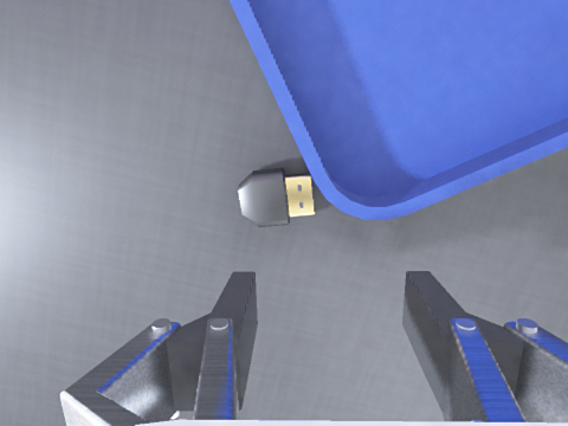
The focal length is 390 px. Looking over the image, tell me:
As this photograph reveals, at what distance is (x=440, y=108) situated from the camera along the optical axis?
148mm

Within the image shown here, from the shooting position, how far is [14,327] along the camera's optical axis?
7.43 inches

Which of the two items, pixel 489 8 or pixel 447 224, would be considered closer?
pixel 489 8

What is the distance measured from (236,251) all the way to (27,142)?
0.312ft

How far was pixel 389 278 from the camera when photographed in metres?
0.17

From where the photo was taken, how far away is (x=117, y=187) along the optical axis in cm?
16.5

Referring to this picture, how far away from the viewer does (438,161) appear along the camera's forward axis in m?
0.15

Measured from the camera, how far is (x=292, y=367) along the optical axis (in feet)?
0.62

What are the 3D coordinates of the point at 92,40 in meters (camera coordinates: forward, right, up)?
(0.148, -0.071, 0.064)

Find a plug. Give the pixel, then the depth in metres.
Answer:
(275, 197), 0.152 metres

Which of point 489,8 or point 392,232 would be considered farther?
point 392,232

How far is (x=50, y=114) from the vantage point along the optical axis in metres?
0.16

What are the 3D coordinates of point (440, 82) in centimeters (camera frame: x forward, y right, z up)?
(14.5, 5.8, 4.8)

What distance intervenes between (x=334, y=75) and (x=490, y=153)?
0.218 ft

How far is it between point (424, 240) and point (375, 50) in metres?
0.08

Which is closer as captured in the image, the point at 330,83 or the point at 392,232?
the point at 330,83

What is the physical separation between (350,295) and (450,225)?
2.05 inches

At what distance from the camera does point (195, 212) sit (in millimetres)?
167
